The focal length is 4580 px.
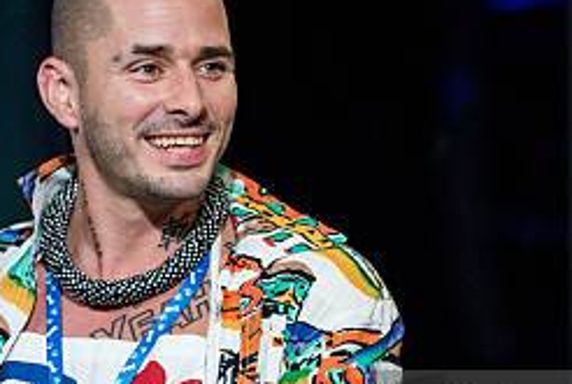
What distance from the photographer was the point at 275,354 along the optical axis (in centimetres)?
675

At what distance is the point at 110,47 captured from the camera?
281 inches

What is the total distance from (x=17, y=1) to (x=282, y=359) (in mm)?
3452

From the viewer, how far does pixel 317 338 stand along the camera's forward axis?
674 cm

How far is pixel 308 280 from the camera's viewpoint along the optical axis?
22.4 feet

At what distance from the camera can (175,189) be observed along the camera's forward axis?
275 inches

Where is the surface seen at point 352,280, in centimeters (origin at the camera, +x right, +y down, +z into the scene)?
(10, 13, 686)

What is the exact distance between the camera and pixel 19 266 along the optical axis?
726 cm

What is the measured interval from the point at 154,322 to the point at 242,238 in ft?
0.73

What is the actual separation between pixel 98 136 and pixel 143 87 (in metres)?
0.13

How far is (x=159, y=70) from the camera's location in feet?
23.3

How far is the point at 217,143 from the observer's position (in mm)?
7072

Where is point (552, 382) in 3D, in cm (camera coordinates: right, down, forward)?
(63, 45, 1080)

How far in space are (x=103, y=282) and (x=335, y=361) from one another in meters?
0.50

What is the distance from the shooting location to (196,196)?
7.03 meters

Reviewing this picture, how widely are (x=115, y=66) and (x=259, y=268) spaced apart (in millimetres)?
435

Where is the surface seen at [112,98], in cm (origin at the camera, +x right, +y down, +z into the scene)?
(-27, -14, 711)
